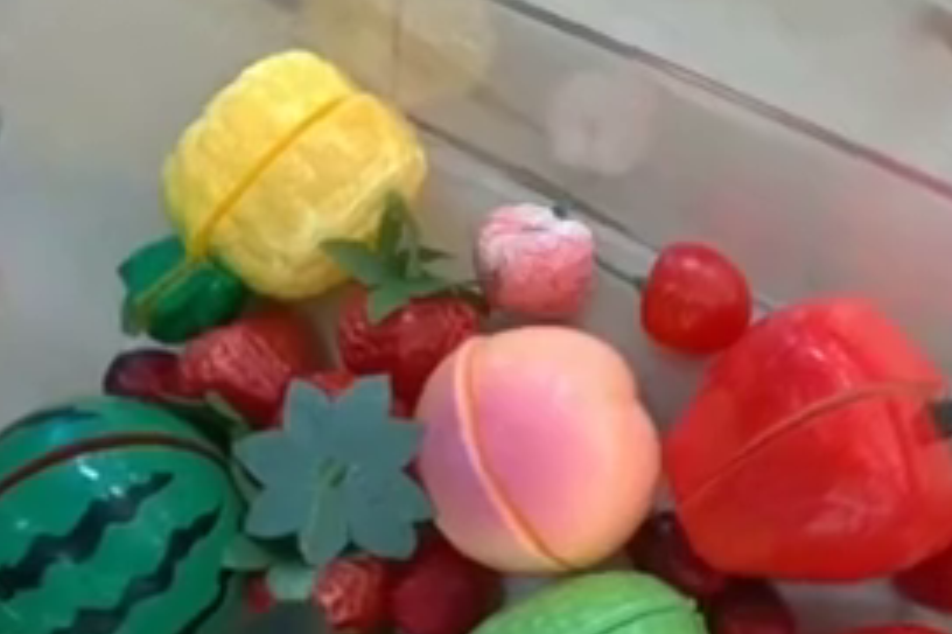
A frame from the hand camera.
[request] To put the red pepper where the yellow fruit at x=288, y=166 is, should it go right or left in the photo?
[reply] left
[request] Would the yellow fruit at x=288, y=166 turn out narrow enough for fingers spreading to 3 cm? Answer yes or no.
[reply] no
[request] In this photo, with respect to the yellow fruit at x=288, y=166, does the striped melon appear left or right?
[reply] left
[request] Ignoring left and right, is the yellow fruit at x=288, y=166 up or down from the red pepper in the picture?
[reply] up
